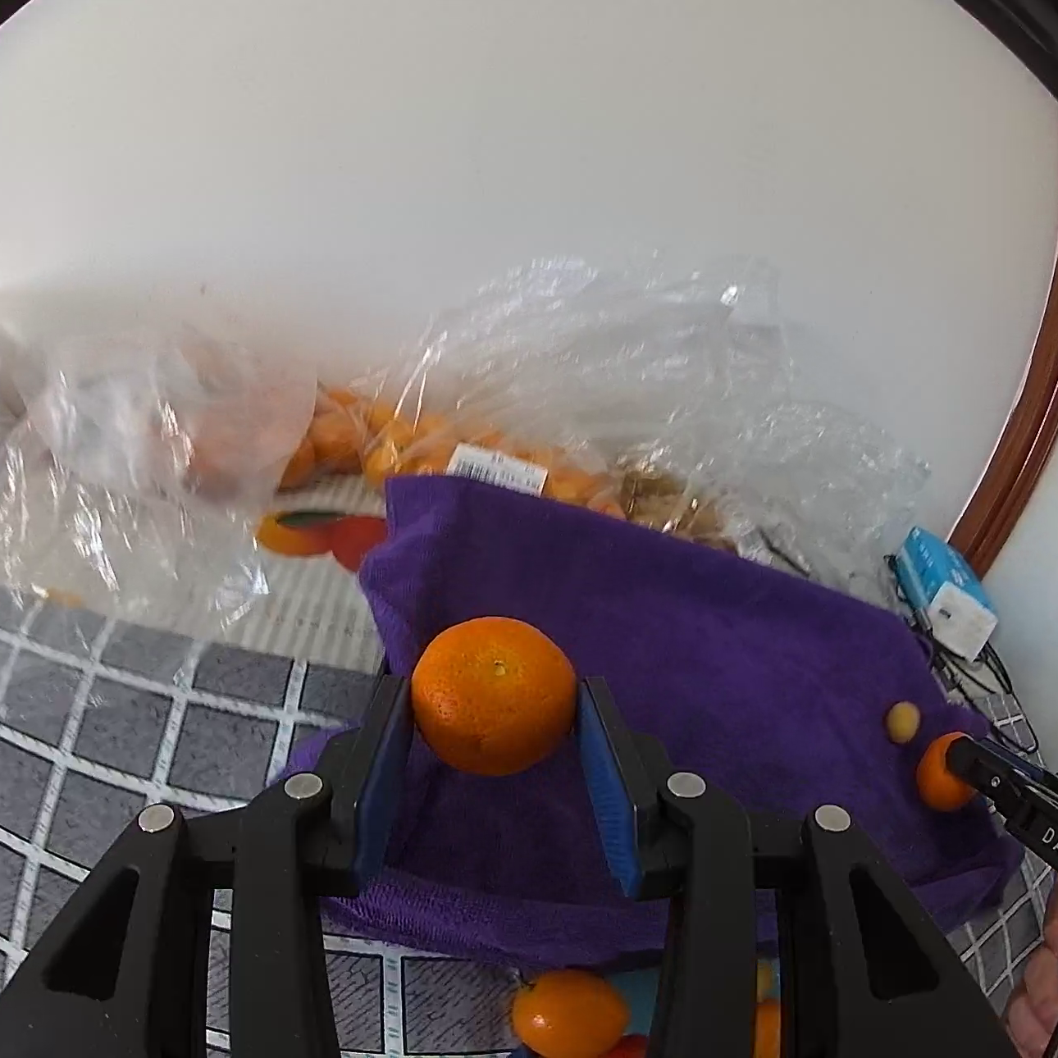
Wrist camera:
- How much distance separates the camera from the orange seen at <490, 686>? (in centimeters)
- approx. 10.6 centimeters
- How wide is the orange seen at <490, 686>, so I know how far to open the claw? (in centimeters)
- approx. 3.7 centimeters
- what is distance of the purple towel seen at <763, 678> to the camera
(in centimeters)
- approx. 24.3 centimeters
